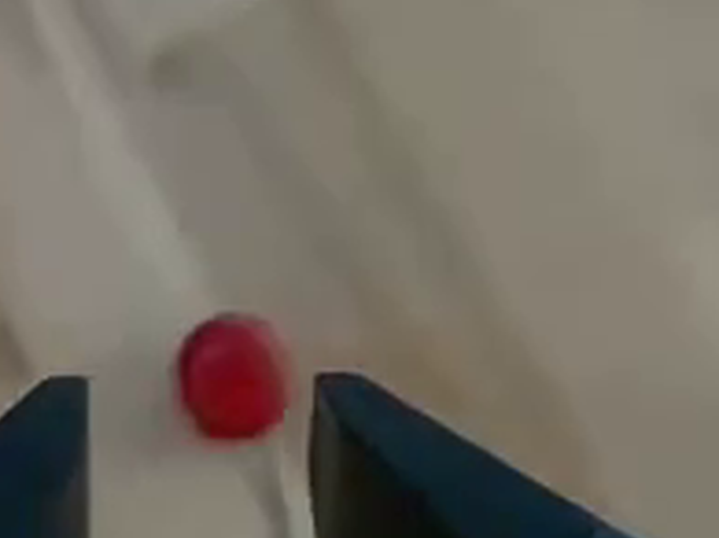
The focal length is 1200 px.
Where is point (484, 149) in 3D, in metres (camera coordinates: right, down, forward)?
(0.024, -0.025, 0.261)

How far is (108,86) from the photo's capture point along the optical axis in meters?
0.266

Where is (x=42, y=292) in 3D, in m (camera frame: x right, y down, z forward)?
(-0.071, 0.005, 0.263)

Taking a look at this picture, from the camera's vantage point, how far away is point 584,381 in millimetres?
255

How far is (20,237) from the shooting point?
264mm

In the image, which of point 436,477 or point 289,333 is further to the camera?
point 289,333

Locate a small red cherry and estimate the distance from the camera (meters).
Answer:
[230, 374], 0.249 meters

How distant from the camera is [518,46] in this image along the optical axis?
0.262m

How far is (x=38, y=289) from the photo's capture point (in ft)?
0.862

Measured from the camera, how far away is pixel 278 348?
0.259 m

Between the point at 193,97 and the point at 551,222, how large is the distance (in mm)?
80

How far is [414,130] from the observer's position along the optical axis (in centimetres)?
26.2

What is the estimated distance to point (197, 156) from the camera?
0.865ft

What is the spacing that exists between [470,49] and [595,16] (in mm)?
26

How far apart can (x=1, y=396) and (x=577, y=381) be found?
4.78 inches

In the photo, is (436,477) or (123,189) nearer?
(436,477)
